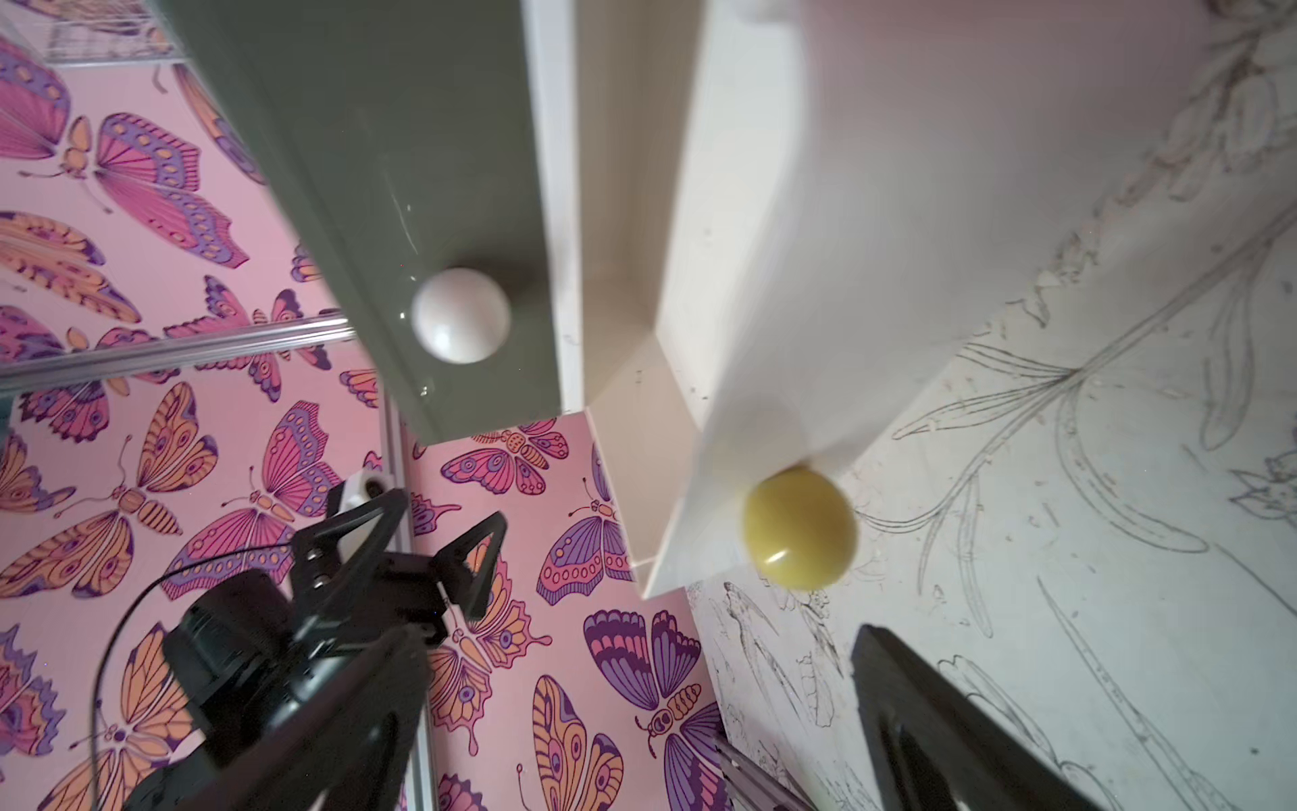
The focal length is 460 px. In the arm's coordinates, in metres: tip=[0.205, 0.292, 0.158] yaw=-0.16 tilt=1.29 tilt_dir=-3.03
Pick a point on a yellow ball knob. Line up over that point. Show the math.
Yellow ball knob: pixel (799, 526)
Where the gripper would land: (1159, 486)
Error right in the image ≈ -0.012 m
Error up in the image ≈ 0.011 m (as if seen from straight overhead; perspective puts the point's pixel below the landing spot)
Image right, in the arm's axes = (cos(yaw), sin(yaw)) = (cos(-0.16), sin(-0.16)) = (0.987, -0.159)
Image up, in the arm's axes = (-sin(yaw), cos(yaw)) = (0.159, 0.987)
Move = error right × image right + error up × image up = -0.012 × (0.987, -0.159) + 0.011 × (0.159, 0.987) = (-0.010, 0.013) m
Goal = tip + move = (0.205, 0.292) + (-0.010, 0.013) = (0.195, 0.305) m
Length of the move = √((-0.010)² + 0.013²) = 0.016 m
Lined up to begin with (within 0.02 m)? 0.016 < 0.02, so yes
